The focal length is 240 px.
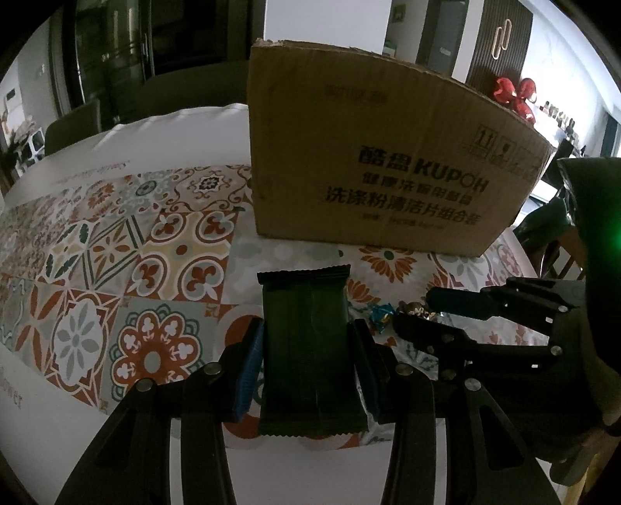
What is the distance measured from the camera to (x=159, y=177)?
25.5 cm

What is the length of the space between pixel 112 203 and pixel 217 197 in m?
0.15

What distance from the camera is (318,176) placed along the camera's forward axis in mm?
147

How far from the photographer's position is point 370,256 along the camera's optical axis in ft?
0.66

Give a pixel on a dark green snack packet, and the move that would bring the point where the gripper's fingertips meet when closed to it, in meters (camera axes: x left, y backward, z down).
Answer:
(306, 361), offset (0.000, 0.025, 0.011)

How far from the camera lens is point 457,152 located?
11.9 centimetres

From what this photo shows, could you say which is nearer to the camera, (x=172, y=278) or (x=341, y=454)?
(x=341, y=454)

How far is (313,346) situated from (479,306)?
111 mm

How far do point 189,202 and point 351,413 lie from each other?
238 mm

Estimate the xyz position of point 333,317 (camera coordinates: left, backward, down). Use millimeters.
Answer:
(-13, -118, 27)

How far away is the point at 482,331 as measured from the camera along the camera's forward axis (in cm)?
16.2

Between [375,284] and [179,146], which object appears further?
[179,146]

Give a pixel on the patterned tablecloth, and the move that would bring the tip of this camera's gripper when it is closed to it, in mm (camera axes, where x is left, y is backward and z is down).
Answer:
(155, 272), offset (128, -41, -28)

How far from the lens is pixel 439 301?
154 millimetres

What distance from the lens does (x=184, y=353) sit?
137 millimetres

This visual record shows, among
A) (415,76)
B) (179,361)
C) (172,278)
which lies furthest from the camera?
(172,278)

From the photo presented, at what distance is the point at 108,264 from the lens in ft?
0.56

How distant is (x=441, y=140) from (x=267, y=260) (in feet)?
0.51

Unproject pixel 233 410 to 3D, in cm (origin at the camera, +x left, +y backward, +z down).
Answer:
(2.4, -6.3, 4.7)

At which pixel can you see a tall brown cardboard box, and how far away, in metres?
(387, 155), 0.129 metres
